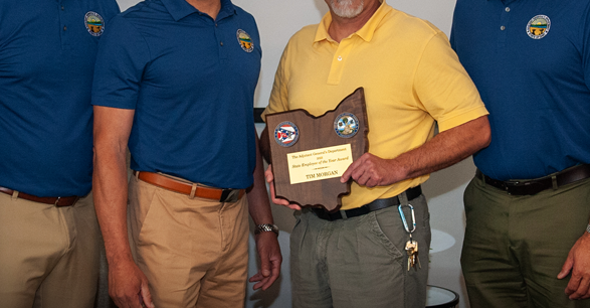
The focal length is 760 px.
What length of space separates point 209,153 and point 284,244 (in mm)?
1409

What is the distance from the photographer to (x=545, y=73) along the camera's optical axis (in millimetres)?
2427

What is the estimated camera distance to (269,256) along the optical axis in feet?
9.20

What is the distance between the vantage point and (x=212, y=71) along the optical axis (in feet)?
8.02

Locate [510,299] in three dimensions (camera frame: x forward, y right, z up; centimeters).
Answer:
(262, 73, -49)

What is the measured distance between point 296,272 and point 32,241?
2.81 ft

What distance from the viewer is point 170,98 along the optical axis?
2.43 metres

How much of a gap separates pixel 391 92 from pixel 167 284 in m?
0.94

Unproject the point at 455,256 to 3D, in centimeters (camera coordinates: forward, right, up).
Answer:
(377, 78, -50)

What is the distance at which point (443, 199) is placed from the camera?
3731mm

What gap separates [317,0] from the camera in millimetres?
3631

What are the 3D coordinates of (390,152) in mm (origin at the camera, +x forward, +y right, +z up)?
(2385, 297, 6)

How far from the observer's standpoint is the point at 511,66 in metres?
2.47

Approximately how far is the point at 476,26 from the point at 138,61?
115 centimetres

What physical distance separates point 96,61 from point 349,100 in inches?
32.6

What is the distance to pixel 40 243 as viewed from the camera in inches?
95.9

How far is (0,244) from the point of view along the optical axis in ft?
7.90

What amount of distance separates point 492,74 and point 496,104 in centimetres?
10
